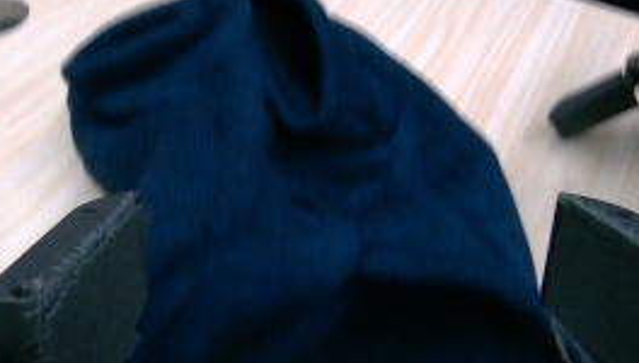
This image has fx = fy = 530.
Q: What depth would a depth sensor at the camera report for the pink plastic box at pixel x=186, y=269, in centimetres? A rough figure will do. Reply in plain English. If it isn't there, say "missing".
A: missing
Q: what is distance of point x=173, y=182 to the camera
Give it in centimetres. A rough figure will do. Reply in plain English.
A: Along the camera's viewing axis, point x=173, y=182 is 21 cm out.
Q: Find the distance between point x=344, y=160 and point x=267, y=325. Give it in centimetres. A rough figure will do. Reply in plain English.
A: The distance of point x=344, y=160 from point x=267, y=325 is about 9 cm.
Q: Locate the cloth and estimate the distance from the camera (centimetres). If it isn't there, say "missing".
A: x=320, y=250, 20 cm
